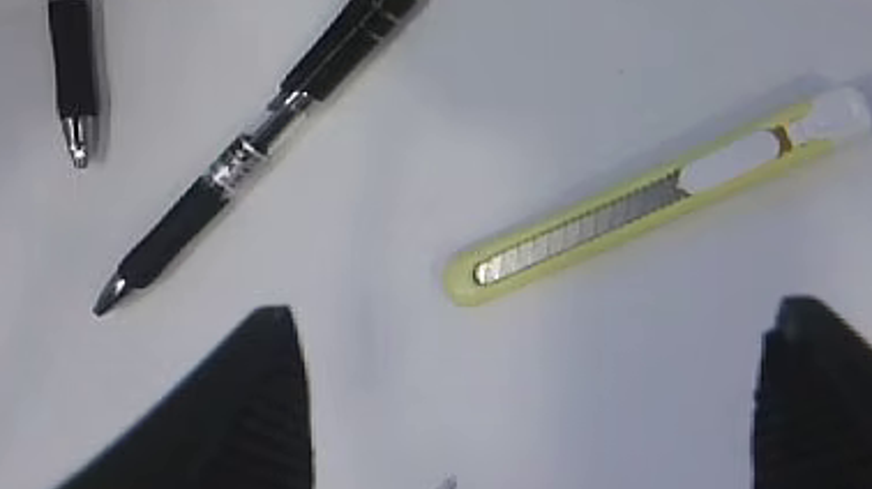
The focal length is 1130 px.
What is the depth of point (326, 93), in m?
0.341
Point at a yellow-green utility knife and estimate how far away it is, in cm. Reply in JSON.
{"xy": [803, 130], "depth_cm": 29.8}
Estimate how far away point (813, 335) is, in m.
0.107
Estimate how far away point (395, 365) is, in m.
0.333
